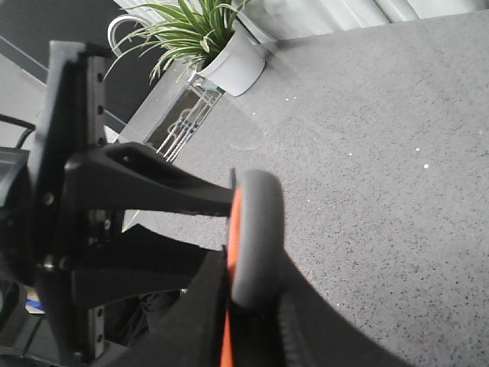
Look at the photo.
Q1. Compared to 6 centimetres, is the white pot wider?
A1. yes

